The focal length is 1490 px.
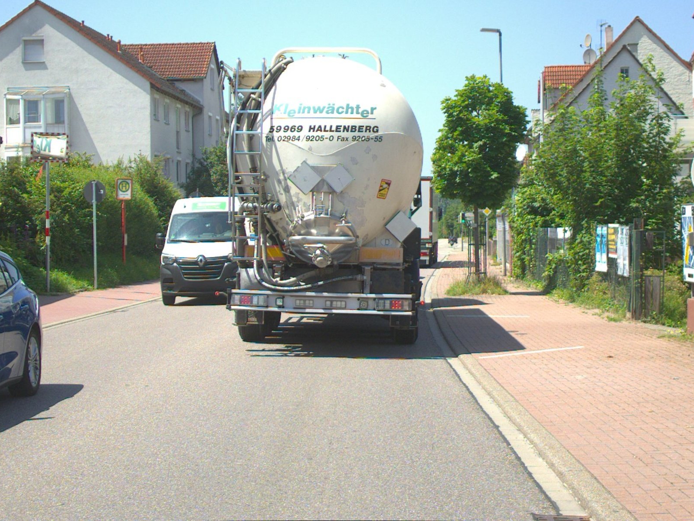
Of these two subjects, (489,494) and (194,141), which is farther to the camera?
(194,141)

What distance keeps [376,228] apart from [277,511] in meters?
10.1

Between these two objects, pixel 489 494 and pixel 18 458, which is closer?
pixel 489 494

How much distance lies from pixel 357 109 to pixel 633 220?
1303 centimetres

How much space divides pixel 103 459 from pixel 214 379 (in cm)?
552

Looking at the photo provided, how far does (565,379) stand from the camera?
15.5 m

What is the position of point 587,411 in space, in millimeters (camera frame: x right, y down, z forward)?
(2055, 1281, 12754)

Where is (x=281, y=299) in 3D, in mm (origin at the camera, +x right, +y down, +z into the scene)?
(-792, 472, 18015)

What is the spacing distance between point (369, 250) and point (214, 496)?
972 centimetres

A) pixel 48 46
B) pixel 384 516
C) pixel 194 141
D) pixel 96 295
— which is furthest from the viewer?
pixel 194 141

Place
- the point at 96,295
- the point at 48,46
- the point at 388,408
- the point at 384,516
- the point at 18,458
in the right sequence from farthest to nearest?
the point at 48,46
the point at 96,295
the point at 388,408
the point at 18,458
the point at 384,516

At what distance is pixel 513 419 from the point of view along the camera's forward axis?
12.6 m

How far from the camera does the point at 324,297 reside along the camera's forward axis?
58.9 ft

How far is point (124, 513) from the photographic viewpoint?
27.0ft

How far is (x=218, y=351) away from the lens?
19484mm

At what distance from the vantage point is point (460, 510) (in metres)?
8.42

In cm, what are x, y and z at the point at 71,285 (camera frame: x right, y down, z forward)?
(-663, 60, 3570)

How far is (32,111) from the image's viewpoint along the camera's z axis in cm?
6940

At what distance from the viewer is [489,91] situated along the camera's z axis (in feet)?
115

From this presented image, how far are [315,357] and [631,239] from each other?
947 centimetres

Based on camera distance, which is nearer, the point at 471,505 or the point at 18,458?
the point at 471,505

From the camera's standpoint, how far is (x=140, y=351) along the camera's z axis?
1985 centimetres

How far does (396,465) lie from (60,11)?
206ft
